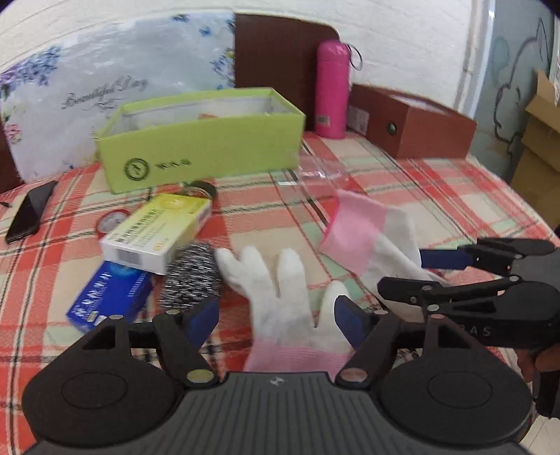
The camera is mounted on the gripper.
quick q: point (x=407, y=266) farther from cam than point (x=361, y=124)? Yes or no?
no
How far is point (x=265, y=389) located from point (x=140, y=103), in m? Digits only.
0.472
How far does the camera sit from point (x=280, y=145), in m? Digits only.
0.345
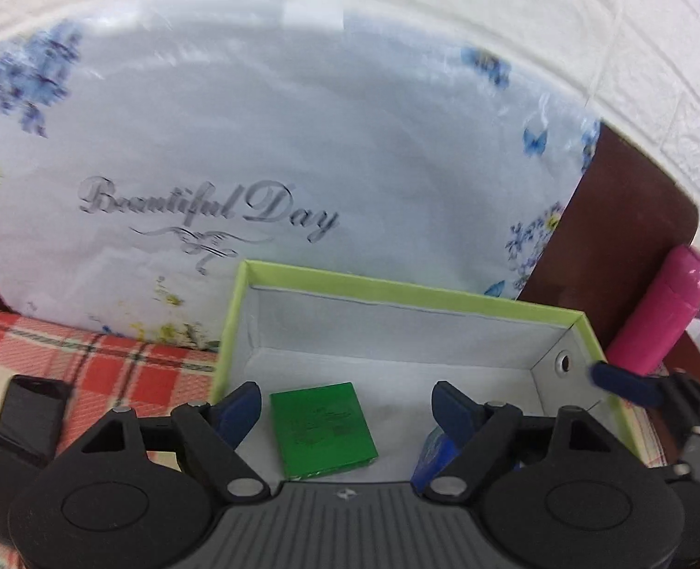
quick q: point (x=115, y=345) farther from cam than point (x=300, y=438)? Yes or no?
yes
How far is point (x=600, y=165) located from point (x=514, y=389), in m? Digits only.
0.213
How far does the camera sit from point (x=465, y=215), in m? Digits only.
0.206
